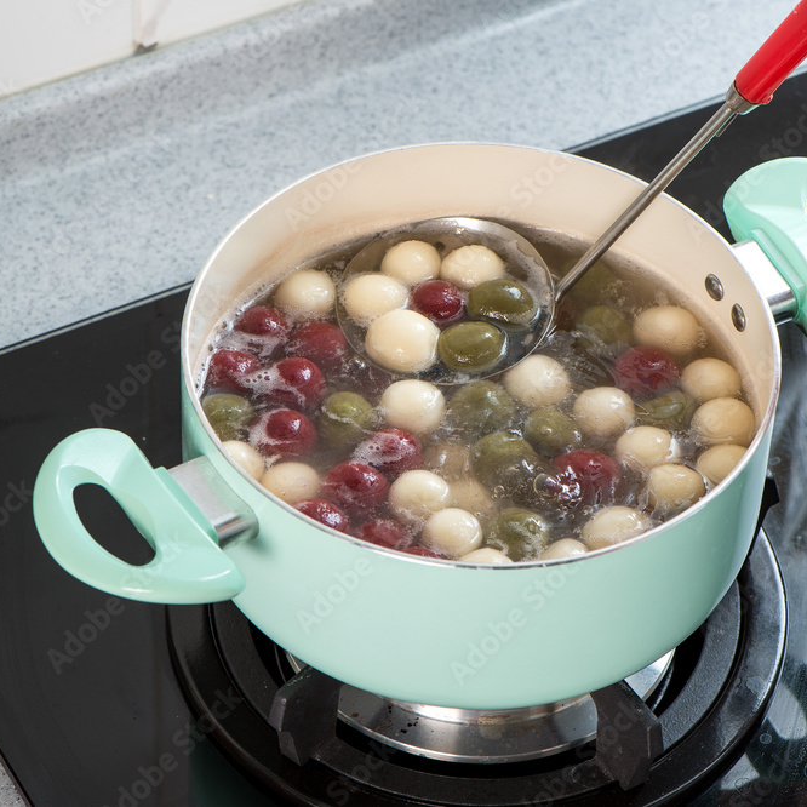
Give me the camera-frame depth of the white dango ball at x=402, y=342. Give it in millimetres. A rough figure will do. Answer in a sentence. The camera is 710 millimetres from the white dango ball at x=402, y=342.
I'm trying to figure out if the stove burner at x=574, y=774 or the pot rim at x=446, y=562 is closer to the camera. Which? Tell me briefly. The pot rim, by the look of it.
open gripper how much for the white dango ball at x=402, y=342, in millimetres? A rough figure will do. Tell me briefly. 24 millimetres, roughly.
